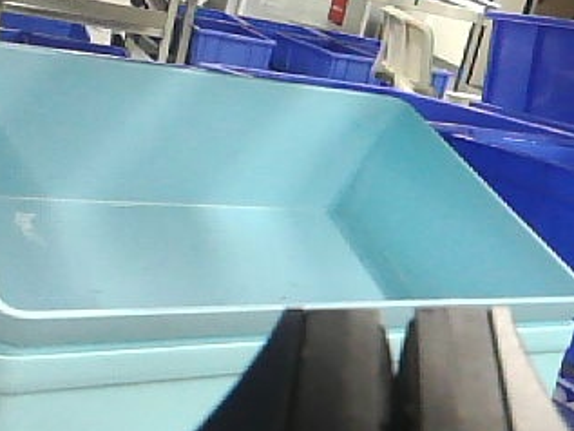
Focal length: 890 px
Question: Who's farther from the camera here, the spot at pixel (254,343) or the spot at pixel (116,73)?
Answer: spot at pixel (116,73)

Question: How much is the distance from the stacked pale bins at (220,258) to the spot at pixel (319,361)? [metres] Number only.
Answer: 0.476

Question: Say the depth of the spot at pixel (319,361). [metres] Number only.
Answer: 0.100

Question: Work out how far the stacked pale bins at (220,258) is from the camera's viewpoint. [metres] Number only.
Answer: 0.574

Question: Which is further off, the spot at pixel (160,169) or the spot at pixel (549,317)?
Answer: spot at pixel (160,169)

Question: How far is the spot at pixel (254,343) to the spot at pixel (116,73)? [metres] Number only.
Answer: 0.233

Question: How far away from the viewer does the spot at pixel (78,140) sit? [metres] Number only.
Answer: 0.571

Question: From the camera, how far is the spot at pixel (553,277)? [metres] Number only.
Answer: 0.514

